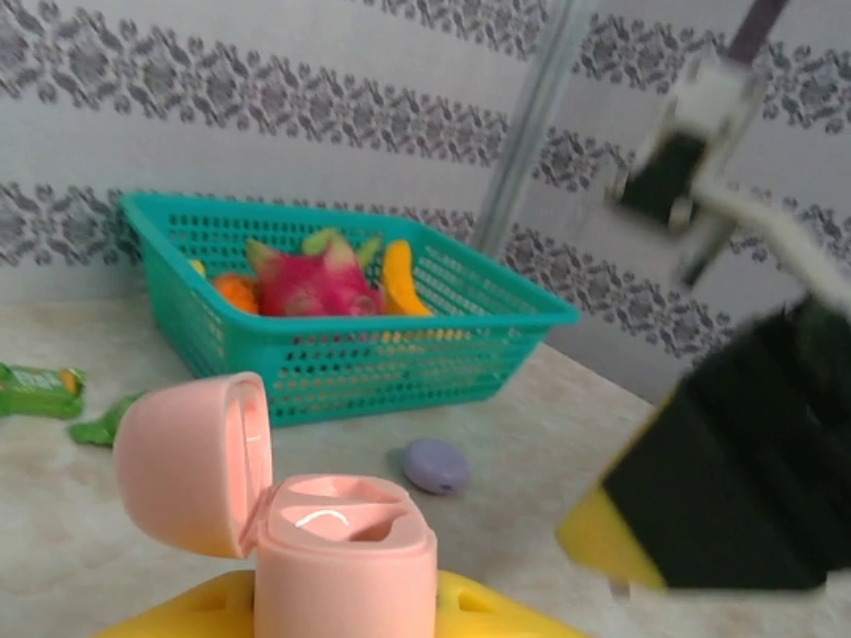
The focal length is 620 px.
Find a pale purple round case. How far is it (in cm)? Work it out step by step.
Location: (436, 465)
Endpoints: (401, 466), (469, 466)
Size in pixels = 469 - 401 = 68 px
Actual size ≈ 5.0 cm
Distance from the camera = focal length * actual size / size in pixels = 620 * 5.0 / 68 = 45.6 cm
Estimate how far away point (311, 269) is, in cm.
50.5
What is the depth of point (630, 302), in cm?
77.7
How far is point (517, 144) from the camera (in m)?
0.837
